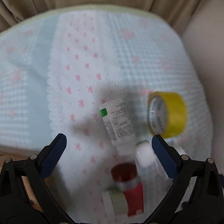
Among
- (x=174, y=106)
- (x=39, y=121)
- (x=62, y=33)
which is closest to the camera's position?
(x=174, y=106)

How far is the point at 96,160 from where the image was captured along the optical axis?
0.663 ft

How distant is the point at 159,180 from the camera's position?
0.704 feet

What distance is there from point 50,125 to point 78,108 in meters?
0.074

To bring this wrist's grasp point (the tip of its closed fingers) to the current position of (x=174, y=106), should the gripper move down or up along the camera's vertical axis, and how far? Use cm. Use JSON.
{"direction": "up", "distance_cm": 3.6}

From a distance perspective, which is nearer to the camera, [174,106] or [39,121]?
[174,106]

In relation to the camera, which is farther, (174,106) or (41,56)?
(41,56)

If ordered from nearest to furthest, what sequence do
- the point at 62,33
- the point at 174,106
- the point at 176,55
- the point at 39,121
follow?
the point at 174,106 → the point at 39,121 → the point at 62,33 → the point at 176,55

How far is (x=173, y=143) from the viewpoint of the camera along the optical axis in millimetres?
240

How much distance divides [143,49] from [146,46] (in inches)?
1.05

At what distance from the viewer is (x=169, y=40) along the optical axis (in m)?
0.338

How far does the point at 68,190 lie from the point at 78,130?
0.482ft

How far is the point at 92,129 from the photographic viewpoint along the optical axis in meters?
0.213

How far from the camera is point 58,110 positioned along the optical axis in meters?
0.206

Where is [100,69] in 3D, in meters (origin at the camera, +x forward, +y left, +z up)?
(0.242, 0.027, 0.102)

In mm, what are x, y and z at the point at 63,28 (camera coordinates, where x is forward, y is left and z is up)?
(250, 164, 281)

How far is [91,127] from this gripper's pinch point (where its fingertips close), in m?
0.090

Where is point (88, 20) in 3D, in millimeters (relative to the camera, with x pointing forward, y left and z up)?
(275, 87, 335)

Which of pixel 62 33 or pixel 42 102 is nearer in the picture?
pixel 42 102

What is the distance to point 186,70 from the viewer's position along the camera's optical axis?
31.3 cm

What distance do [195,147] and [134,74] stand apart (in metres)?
0.307

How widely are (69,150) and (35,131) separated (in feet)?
0.292

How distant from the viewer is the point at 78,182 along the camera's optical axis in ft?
0.605

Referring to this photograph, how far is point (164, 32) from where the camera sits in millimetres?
345

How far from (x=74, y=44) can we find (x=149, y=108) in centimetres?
26.9

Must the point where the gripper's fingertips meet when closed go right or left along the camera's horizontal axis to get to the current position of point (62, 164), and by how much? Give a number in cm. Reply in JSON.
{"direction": "left", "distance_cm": 10.0}

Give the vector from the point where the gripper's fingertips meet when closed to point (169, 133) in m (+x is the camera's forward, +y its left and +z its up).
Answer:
(0.039, -0.107, -0.013)
